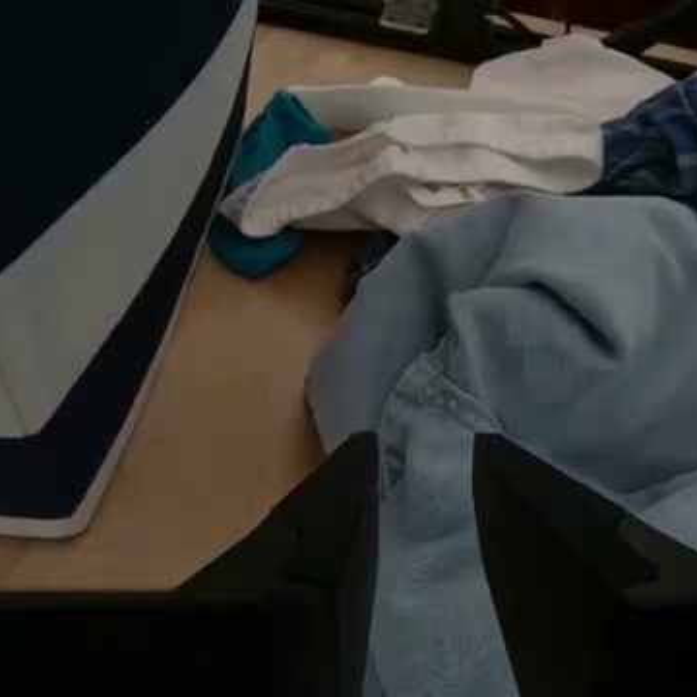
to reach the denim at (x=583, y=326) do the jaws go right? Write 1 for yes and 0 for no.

1

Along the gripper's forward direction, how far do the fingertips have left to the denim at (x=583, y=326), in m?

around 0.100 m

